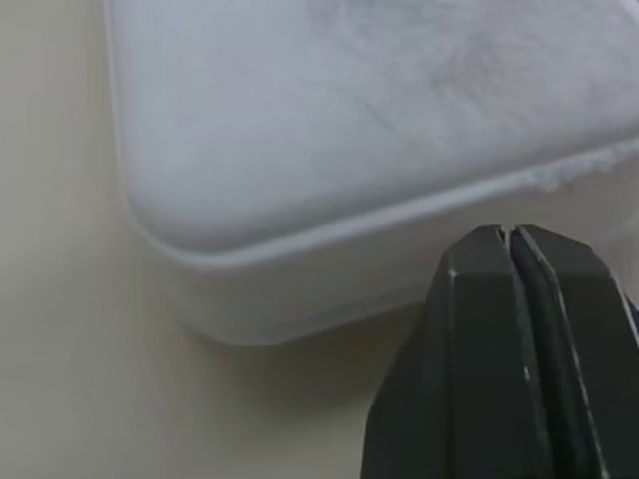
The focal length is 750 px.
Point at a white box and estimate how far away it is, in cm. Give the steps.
Position in the image: (377, 51)
Edges: (110, 49), (636, 2)
Size in the image = sqrt((636 - 110)^2 + (49 - 2)^2) = 528 px
True size ≈ 7.9 cm
Distance from the camera = focal length * true size / size in the image = 750 * 7.9 / 528 = 11.2 cm
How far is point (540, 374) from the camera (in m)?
0.064
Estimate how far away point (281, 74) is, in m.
0.103
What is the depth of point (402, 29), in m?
0.107
